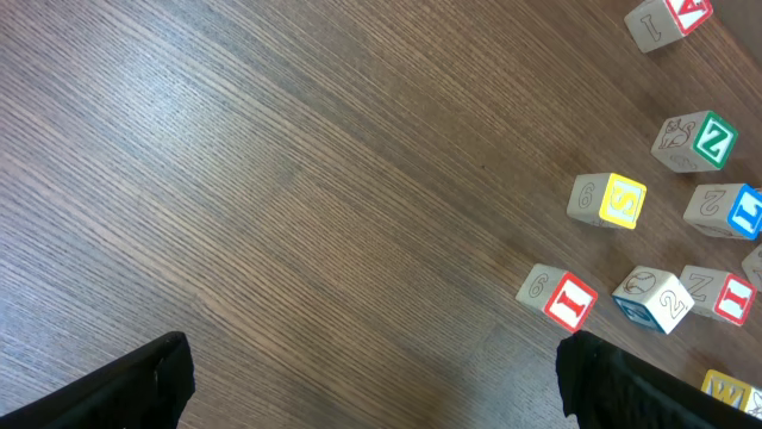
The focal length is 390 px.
Horizontally, the pale cube at (655, 302) is offset from the gripper to the right.
The along-axis distance from the fingertips to the pale cube at (655, 302) works out to 0.132 meters.
The fingertips would draw level with the yellow-faced cube at (607, 198) after a forward move of 0.150 meters.
Aligning the TCP with the yellow-faced cube at (607, 198) requires a shift to the right.
